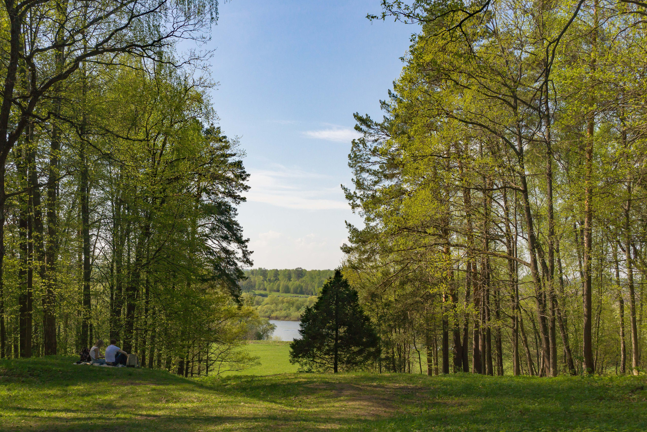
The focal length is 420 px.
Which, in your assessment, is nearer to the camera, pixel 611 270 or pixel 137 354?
pixel 137 354

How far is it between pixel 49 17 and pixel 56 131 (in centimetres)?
441

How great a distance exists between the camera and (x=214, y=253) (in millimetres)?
21213

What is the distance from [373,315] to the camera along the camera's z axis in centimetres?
2801

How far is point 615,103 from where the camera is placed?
8.99 meters

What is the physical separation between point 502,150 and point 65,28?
1397 centimetres

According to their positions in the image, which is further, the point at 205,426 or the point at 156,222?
the point at 156,222

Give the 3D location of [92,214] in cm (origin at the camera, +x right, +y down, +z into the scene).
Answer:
(-1039, -4, 1883)

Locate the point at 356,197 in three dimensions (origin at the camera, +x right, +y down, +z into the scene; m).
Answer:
(1.60, -0.89, 20.53)

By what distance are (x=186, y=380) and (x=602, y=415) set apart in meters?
11.4

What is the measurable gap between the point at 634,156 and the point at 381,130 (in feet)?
38.0

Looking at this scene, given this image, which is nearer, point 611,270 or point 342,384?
point 342,384

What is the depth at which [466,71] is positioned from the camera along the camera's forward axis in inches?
509

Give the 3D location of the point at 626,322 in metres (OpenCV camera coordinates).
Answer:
(14.38, 5.06, 19.79)

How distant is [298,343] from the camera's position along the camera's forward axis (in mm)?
20640

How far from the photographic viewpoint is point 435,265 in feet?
47.5

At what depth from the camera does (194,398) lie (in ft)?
33.6

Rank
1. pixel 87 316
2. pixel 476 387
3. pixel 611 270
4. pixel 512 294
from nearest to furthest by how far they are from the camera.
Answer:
pixel 476 387 → pixel 512 294 → pixel 87 316 → pixel 611 270

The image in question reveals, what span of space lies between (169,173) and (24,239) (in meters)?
5.35

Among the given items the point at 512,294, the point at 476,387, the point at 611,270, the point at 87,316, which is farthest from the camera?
the point at 611,270

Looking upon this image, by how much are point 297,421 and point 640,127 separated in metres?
9.42

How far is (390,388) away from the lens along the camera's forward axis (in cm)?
1227

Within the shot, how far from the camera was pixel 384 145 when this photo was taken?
17.4 metres
